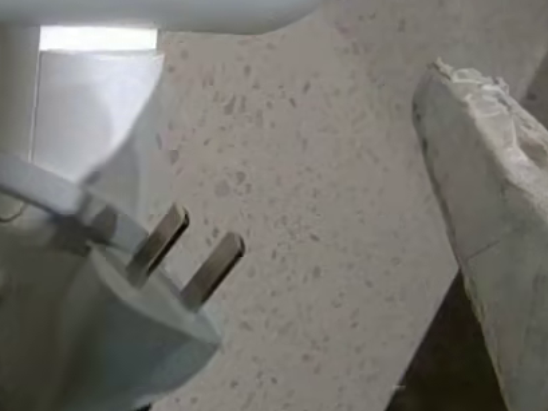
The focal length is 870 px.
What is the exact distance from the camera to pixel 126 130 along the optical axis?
14.4 cm

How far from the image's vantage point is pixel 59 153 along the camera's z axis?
140mm

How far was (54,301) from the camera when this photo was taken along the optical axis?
0.474 ft

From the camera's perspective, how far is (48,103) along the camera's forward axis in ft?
0.449

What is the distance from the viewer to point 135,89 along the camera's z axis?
0.143m

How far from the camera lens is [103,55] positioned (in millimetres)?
138

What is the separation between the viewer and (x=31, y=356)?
14.8 cm

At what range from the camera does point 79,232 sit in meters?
0.143
